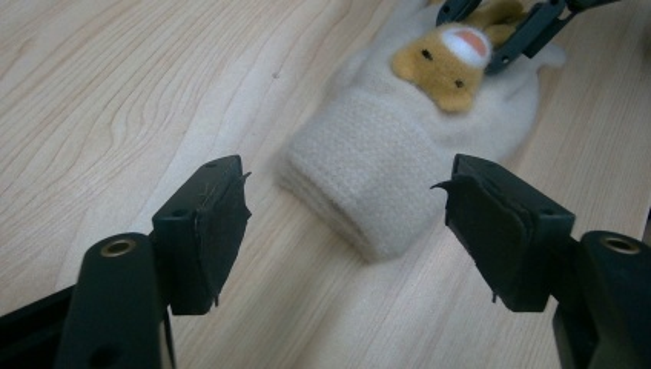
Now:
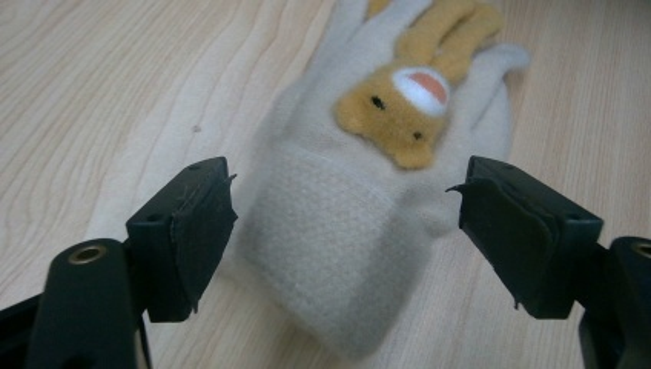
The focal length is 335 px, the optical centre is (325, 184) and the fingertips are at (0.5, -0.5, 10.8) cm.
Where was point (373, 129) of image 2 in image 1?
[421, 76]
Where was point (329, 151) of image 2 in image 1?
[386, 95]
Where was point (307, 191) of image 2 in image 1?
[367, 122]
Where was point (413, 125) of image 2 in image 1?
[455, 73]
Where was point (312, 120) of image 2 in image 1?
[374, 71]
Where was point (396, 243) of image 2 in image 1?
[429, 173]
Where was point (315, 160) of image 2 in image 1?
[375, 102]
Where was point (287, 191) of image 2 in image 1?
[352, 121]
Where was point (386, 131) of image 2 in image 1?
[432, 78]
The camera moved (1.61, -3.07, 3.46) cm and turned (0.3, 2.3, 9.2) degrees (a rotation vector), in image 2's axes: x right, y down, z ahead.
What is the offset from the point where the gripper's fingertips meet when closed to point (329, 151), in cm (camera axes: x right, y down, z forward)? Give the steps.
In image 1: (386, 95)
Lens distortion: small
Without the rotation = (386, 95) rotated by (-0.3, -2.3, -9.2) degrees = (357, 90)
Shift in y = 90 - 151 = -61 px
Pixels from centre = 90 - 184 = -94 px
Depth = (focal length * move down - pixels from centre * move ahead) / shift = (335 * (-3.07) - (-94) * 3.46) / (-61) = (-1028.45 - (-325.24)) / (-61) = -703.21 / (-61) = 11.5 cm
Right of the camera = (x - centre x) * depth / focal length = (329 - 325) * 11.5 / 335 = 0.1 cm
Down from the camera = (y - centre y) * depth / focal length = (151 - 184) * 11.5 / 335 = -1.1 cm
Offset = (right, down, depth) - fingertips = (0.1, -1.1, 11.5) - (0.5, -0.5, 10.8) = (-0.4, -0.6, 0.7) cm
Between the fingers? maybe
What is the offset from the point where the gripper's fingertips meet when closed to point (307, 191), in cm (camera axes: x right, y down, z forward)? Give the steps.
In image 1: (367, 122)
Lens distortion: small
Without the rotation = (367, 122) rotated by (-0.3, -2.3, -9.2) degrees = (343, 119)
Shift in y = 119 - 191 = -72 px
Pixels from centre = 119 - 184 = -65 px
Depth = (focal length * move down - pixels from centre * move ahead) / shift = (335 * (-3.07) - (-65) * 3.46) / (-72) = (-1028.45 - (-224.9)) / (-72) = -803.55 / (-72) = 11.2 cm
Right of the camera = (x - centre x) * depth / focal length = (307 - 325) * 11.2 / 335 = -0.6 cm
Down from the camera = (y - centre y) * depth / focal length = (191 - 184) * 11.2 / 335 = 0.2 cm
Offset = (right, down, depth) - fingertips = (-0.6, 0.2, 11.2) - (0.5, -0.5, 10.8) = (-1.1, 0.7, 0.4) cm
Between the fingers? yes
